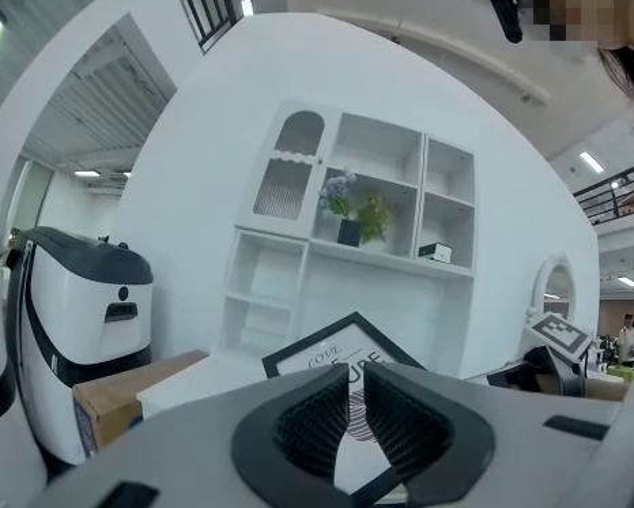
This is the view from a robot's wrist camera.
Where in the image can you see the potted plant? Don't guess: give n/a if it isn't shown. [373, 215]
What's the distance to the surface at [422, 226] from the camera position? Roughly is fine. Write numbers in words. Ninety-nine centimetres.
